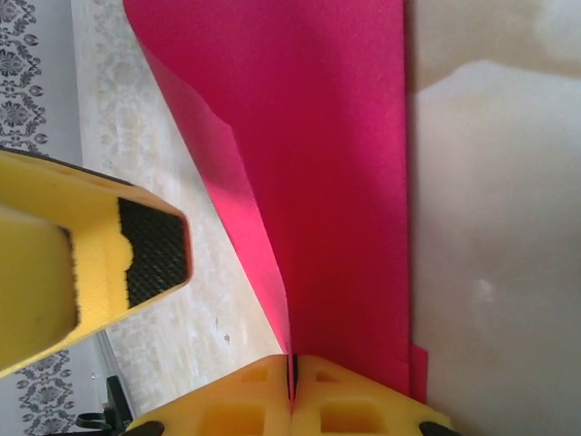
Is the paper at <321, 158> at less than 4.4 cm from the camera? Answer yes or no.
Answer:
No.
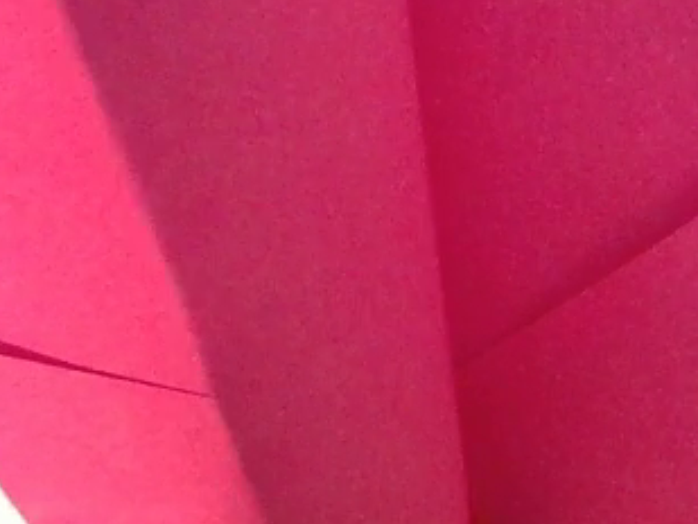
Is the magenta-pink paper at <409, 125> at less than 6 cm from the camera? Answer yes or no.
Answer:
No.
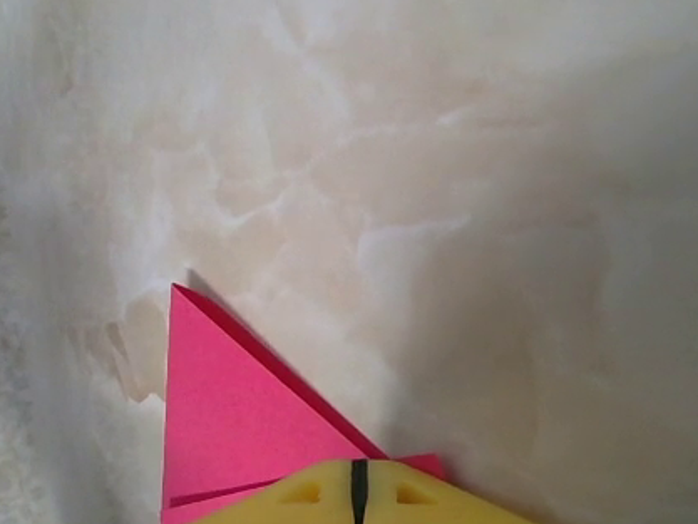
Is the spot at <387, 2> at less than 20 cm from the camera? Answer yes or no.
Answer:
Yes.
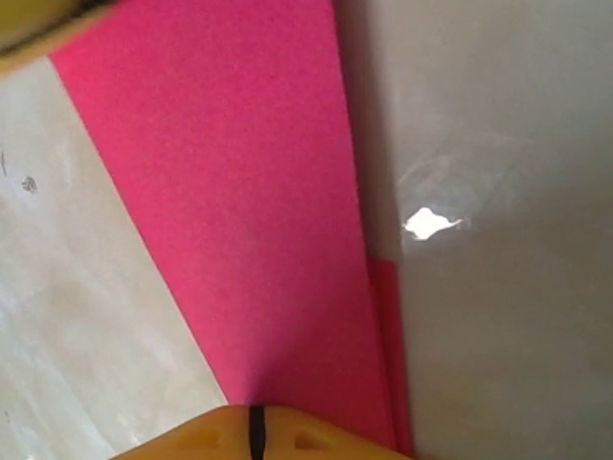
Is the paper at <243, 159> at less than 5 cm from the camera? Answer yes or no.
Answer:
No.
